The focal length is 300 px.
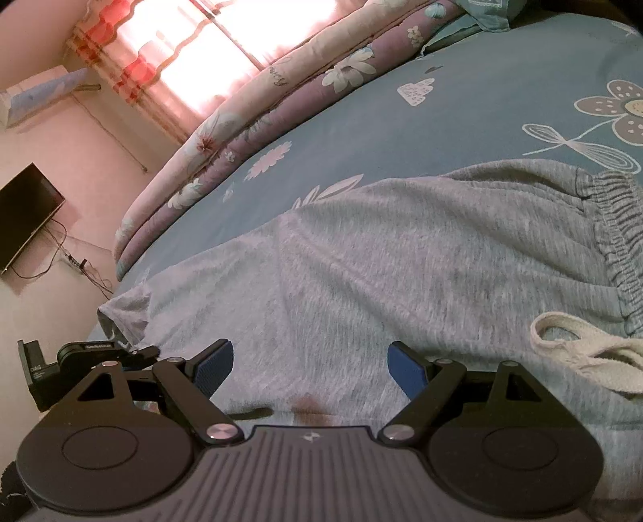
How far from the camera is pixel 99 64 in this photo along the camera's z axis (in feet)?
5.256

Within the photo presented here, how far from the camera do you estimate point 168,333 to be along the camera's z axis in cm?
39.5

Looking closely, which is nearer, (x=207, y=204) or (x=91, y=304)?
(x=207, y=204)

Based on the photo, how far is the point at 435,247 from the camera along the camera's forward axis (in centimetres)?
17.8

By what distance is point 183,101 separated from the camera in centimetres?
197.5

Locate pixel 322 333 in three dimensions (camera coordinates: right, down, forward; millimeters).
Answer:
(5, 36, 189)

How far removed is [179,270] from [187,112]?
2.200 meters

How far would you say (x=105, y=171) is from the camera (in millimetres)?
1851

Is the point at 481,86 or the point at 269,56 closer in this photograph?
the point at 481,86

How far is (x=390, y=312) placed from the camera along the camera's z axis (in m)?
0.161

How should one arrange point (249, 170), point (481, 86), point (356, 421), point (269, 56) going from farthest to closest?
point (269, 56), point (249, 170), point (481, 86), point (356, 421)

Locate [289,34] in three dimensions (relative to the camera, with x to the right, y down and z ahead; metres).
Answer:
(-0.167, -1.687, 1.578)

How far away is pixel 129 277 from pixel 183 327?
0.899 meters

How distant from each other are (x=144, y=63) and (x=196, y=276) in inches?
97.11

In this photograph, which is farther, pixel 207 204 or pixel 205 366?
pixel 207 204

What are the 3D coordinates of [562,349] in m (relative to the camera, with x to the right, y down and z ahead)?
(0.103, 0.031, 0.089)

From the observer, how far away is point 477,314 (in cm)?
13.1

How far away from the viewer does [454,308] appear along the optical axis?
14.1cm

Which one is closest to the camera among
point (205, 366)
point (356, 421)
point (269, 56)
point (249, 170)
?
point (205, 366)

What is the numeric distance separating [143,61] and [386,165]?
2599 mm

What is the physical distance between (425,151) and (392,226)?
0.123 metres

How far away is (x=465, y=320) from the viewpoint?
0.432 ft

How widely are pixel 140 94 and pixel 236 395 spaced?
273.2 cm
